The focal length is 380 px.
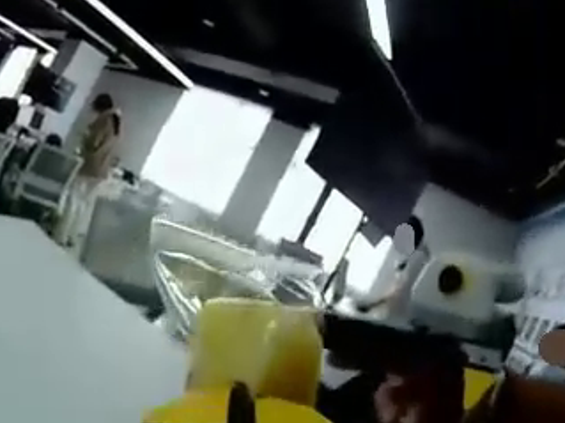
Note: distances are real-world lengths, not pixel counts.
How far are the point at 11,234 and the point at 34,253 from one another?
12.0cm

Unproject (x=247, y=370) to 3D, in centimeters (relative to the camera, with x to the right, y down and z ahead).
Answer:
(-1.0, 4.9, 10.7)

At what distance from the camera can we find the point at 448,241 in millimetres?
3734

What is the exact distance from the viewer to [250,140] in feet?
16.024

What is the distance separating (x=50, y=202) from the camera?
2602 millimetres

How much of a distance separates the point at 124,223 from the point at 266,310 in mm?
1424

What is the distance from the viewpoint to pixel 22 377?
1.333ft

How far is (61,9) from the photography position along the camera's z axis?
4.046 meters

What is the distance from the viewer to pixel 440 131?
11.126 ft

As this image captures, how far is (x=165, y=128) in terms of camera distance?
17.177ft

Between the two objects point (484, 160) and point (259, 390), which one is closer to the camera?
point (259, 390)

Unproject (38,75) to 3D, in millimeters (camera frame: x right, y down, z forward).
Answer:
(-2162, -1243, 2680)

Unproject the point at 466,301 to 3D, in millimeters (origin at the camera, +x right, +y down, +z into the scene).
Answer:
(138, 66, 250)

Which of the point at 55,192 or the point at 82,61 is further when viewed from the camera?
the point at 82,61

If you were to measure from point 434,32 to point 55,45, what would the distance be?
5661 millimetres

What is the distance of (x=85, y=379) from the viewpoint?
1.659 ft

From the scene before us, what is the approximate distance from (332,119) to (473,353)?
0.609 meters

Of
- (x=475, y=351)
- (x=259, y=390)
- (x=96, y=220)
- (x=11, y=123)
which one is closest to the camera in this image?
(x=259, y=390)

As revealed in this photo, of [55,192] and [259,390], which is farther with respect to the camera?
[55,192]

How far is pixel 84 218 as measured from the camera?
3.185m

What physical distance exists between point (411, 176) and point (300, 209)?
134.59 inches

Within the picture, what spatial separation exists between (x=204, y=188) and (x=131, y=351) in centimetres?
433.0

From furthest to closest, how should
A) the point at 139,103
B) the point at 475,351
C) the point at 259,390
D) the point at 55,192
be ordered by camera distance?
the point at 139,103 → the point at 55,192 → the point at 475,351 → the point at 259,390
